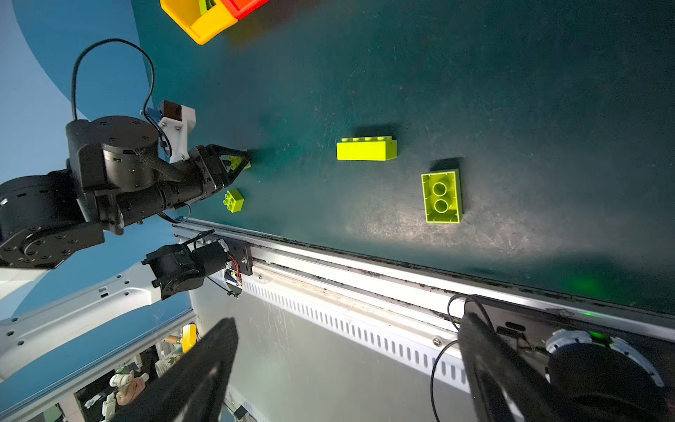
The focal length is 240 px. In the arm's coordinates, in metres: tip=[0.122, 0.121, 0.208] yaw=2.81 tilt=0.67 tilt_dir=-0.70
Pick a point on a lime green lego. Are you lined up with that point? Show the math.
Lime green lego: at (441, 182)
Where the gripper would land if lowered vertically: (443, 212)
Offset right in the picture ~ -0.003 m
Offset up in the picture ~ 0.028 m
Picture right, in the arm's axes = (cos(yaw), sin(yaw)) = (cos(2.81), sin(2.81)) = (-0.946, 0.326)
Picture up, in the arm's axes = (-sin(yaw), cos(yaw)) = (-0.326, -0.946)
Move = offset right * picture right + offset up * picture up = -0.003 * (-0.946, 0.326) + 0.028 * (-0.326, -0.946) = (-0.006, -0.027) m
Target = tip + move = (0.122, 0.121) + (-0.006, -0.027) = (0.116, 0.094) m
Distance to move = sqrt((-0.006)**2 + (-0.027)**2) = 0.028 m
Lined up (within 0.02 m)? 0.028 >= 0.02, so no
